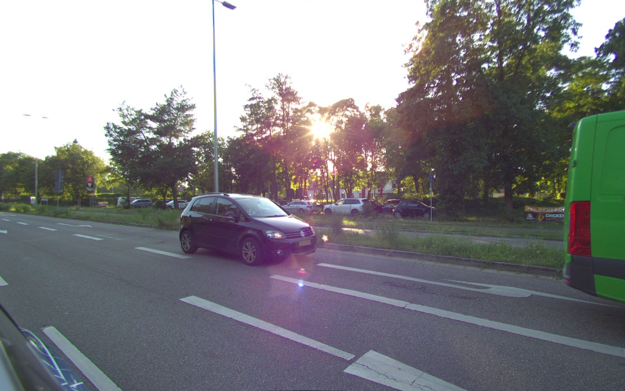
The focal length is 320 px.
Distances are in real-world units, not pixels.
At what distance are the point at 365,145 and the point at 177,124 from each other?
91.6ft

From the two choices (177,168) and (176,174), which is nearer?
(177,168)

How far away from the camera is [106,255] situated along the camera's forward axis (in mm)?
8696

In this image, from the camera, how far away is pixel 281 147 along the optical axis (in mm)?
48142

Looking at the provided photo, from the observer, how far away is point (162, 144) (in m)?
39.0

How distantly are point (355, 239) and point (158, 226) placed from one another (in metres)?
10.9

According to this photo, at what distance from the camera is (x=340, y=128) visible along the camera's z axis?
47.6m

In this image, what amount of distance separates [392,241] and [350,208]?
22.0m

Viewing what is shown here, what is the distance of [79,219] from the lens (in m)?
23.3

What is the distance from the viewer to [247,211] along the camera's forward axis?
9003mm

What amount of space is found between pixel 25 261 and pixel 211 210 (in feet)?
15.4

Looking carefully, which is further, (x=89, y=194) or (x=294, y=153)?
(x=89, y=194)

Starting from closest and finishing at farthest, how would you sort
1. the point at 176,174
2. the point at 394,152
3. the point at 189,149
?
the point at 394,152
the point at 176,174
the point at 189,149

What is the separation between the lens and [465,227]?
19.9 m

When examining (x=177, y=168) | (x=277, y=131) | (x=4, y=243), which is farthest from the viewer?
(x=277, y=131)

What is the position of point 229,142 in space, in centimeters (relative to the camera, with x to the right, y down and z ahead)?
(-1360, -873, 5648)

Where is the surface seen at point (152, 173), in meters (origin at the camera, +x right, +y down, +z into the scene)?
(-17.03, -2.18, 35.56)

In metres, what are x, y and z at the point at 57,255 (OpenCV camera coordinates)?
(-6.77, 1.62, 8.77)

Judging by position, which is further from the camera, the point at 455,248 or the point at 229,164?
the point at 229,164

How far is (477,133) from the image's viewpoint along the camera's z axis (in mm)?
19217

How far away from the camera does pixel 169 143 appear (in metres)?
40.0

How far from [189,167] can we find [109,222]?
59.8ft

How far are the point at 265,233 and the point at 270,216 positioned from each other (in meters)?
0.81
